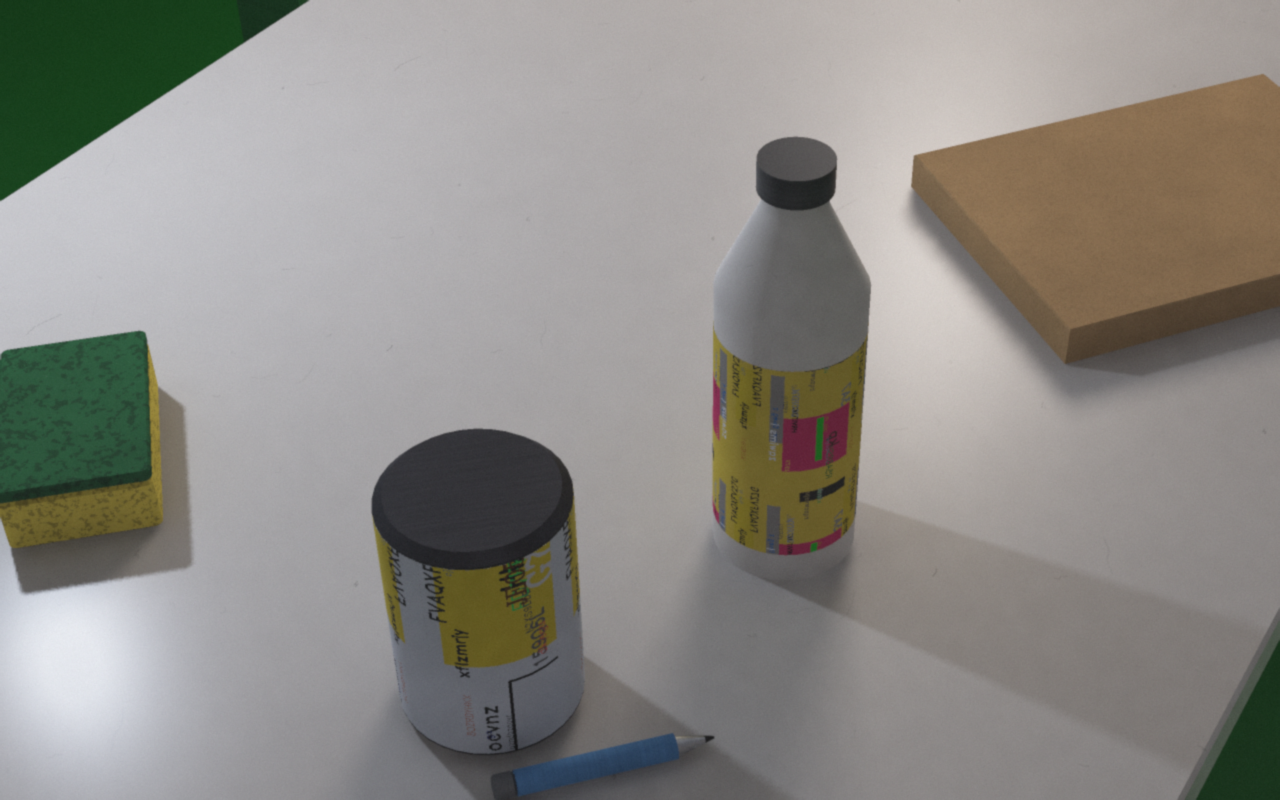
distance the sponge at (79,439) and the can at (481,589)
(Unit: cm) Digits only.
25.3
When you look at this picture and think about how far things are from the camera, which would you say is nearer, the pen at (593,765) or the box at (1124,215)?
pen
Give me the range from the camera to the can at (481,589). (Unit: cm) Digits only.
68.7
